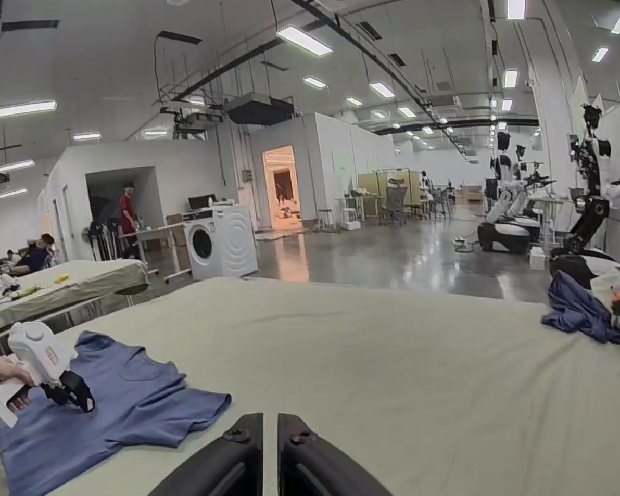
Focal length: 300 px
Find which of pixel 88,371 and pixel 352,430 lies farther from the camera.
pixel 88,371
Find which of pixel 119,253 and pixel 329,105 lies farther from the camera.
pixel 329,105
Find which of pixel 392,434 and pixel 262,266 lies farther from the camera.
pixel 262,266
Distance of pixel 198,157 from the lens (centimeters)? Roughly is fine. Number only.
751
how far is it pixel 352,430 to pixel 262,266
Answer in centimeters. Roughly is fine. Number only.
358
